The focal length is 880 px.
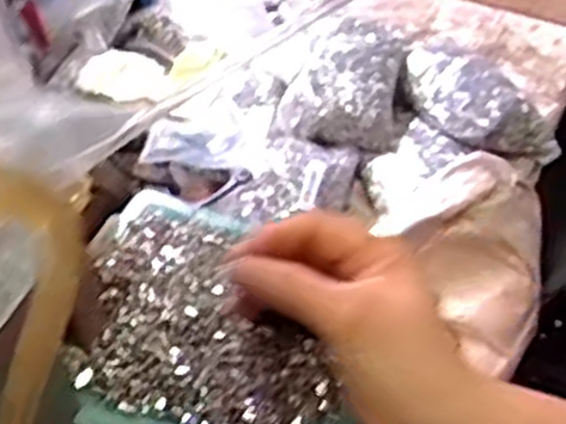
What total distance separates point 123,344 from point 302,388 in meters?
0.10

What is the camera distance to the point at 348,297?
0.40 m

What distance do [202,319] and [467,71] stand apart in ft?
0.92

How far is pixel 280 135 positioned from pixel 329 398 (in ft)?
0.74

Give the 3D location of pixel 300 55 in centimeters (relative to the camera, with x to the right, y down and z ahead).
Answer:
(1.3, -11.1, 63.5)

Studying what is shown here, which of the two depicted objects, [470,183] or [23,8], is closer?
[23,8]

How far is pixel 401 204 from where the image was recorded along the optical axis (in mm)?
587

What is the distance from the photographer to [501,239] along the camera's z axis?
1.844 feet

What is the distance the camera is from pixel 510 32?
0.72 m

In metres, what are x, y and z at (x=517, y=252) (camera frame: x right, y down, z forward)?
(0.150, 0.026, 0.568)

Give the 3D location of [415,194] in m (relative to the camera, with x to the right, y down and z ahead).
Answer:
(0.087, -0.012, 0.585)

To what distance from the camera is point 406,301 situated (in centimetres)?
39.6

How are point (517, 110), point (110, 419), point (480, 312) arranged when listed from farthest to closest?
point (517, 110)
point (480, 312)
point (110, 419)

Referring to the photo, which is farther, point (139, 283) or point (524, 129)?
point (524, 129)

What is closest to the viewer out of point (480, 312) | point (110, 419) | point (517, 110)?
point (110, 419)

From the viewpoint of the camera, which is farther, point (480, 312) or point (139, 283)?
point (480, 312)

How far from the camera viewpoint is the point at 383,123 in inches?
24.32

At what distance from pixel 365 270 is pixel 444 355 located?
0.05 meters

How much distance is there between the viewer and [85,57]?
0.66 metres

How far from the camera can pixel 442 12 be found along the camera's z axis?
2.445ft

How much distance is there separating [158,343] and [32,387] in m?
0.27

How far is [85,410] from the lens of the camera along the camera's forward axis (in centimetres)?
43.7

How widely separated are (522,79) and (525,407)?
0.35 metres
